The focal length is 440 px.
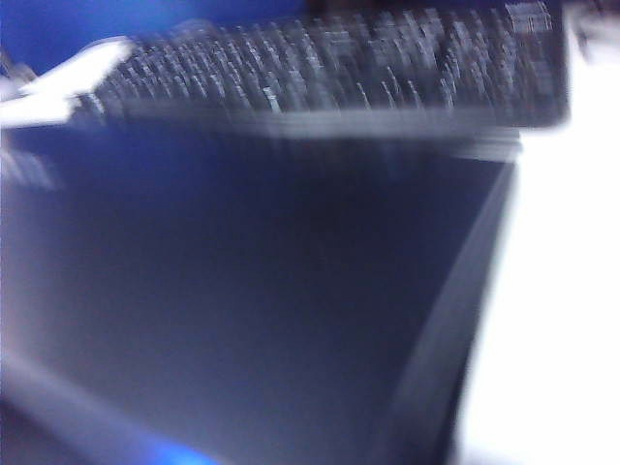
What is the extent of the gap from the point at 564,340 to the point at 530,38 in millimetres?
261

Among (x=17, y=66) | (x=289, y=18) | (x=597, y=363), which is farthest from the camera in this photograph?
(x=17, y=66)

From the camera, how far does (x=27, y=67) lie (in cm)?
77.3

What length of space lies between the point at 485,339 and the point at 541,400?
29 millimetres

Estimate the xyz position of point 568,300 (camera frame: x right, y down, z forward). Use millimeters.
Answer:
(112, 31, 197)

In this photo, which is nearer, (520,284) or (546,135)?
(520,284)

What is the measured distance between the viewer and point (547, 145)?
0.920ft

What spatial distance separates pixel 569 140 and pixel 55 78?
0.599 metres

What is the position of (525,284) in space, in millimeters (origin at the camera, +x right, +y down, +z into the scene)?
(98, 25, 207)

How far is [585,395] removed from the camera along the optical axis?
0.162m

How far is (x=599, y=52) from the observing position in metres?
0.359

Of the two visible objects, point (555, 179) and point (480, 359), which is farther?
point (555, 179)

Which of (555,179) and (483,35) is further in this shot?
(483,35)

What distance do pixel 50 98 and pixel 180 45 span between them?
175mm

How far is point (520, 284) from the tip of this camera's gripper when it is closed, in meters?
0.153

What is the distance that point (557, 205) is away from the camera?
0.241 metres

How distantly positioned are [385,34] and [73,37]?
53.6 centimetres

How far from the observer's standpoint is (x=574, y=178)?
25.5 cm

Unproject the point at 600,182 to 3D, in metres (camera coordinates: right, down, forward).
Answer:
(0.161, -0.027, 0.250)

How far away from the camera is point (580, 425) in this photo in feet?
0.505

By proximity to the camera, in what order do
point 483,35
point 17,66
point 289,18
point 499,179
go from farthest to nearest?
point 17,66, point 289,18, point 483,35, point 499,179

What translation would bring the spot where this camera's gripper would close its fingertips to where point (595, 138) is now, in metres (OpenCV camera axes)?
(0.185, -0.096, 0.183)

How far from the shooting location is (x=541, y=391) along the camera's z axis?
168mm

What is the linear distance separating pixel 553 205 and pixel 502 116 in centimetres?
7.4

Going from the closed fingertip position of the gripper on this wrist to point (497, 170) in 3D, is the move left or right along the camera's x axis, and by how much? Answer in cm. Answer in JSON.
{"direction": "right", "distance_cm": 10.8}

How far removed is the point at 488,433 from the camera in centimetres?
15.7
